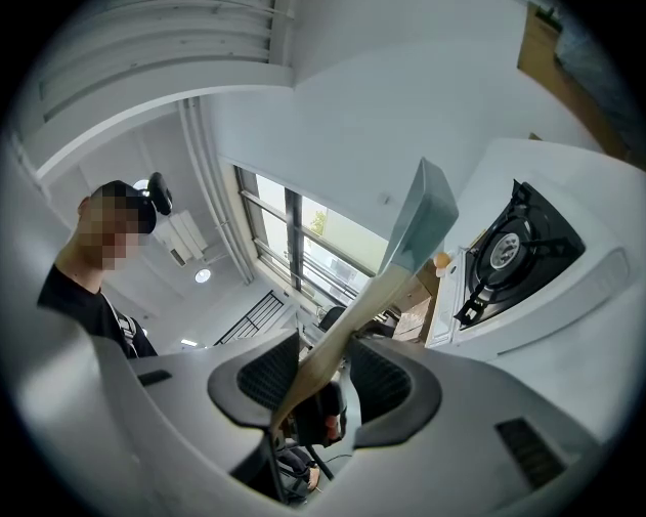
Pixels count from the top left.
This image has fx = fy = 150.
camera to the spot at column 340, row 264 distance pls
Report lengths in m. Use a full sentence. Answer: In camera coordinates, the spot at column 340, row 264 has a depth of 2.75 meters.
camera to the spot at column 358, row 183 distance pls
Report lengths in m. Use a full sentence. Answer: In camera coordinates, the spot at column 358, row 183 has a depth of 1.31 meters.
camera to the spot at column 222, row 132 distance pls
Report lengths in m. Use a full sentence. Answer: In camera coordinates, the spot at column 222, row 132 has a depth of 1.96 meters.
